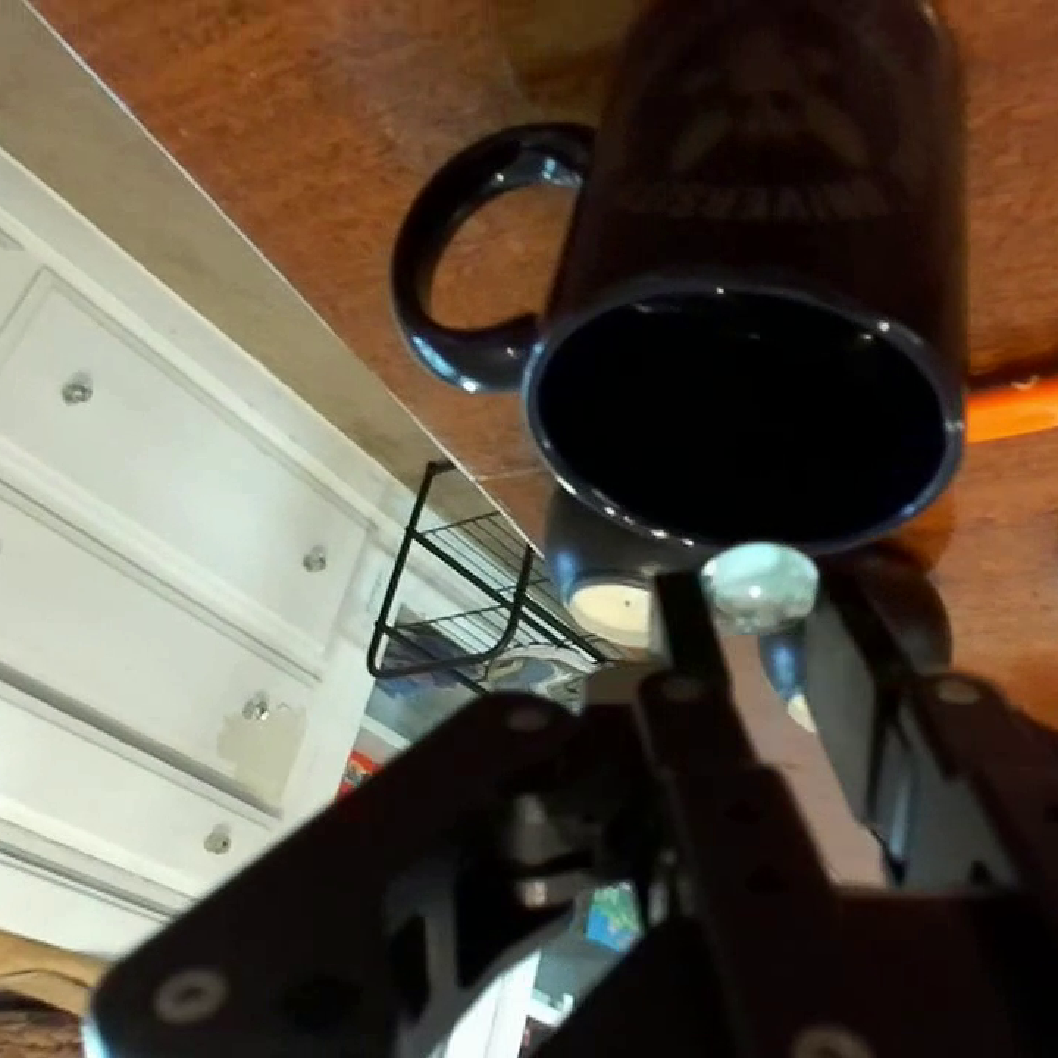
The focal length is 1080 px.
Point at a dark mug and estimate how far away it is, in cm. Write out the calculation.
Pixel: (733, 369)
Edges: (393, 276), (963, 276)
Apparent size = 963 − 393 = 570 px
Real size ≈ 11.5 cm
Depth = focal length × real size ÷ apparent size = 1080 × 11.5 ÷ 570 = 21.8 cm
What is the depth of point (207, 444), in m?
1.57
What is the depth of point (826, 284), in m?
0.17
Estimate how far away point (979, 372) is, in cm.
30.7
